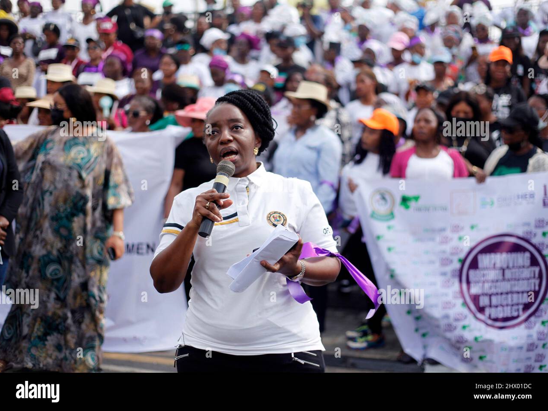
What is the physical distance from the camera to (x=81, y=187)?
17.5 feet

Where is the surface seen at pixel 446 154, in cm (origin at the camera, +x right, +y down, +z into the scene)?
(163, -48, 651)

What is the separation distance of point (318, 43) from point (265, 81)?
4025 millimetres

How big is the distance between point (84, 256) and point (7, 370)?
109 centimetres

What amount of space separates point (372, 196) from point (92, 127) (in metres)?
2.45

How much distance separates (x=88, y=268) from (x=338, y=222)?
9.02 ft

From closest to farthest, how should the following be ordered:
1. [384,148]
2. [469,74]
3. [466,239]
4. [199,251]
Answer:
[199,251]
[466,239]
[384,148]
[469,74]

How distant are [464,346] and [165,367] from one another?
2518mm

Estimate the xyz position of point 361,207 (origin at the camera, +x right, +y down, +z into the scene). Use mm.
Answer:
(774, 17, 6125)

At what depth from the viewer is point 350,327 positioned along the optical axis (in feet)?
23.4

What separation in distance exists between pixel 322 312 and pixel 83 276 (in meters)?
2.39

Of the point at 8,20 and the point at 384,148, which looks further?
the point at 8,20

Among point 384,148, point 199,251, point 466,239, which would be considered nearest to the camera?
point 199,251

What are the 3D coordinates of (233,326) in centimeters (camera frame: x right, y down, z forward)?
(-16, 47, 271)

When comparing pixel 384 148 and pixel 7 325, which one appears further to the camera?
pixel 384 148

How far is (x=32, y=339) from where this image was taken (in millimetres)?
5402

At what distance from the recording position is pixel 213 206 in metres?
2.57

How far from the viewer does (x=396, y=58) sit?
11813 millimetres

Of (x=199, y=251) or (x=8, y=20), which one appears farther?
(x=8, y=20)

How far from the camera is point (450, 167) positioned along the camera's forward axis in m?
6.40

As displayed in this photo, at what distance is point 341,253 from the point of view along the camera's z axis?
690 cm

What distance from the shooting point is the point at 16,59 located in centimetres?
1068

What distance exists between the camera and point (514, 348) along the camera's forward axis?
539 centimetres
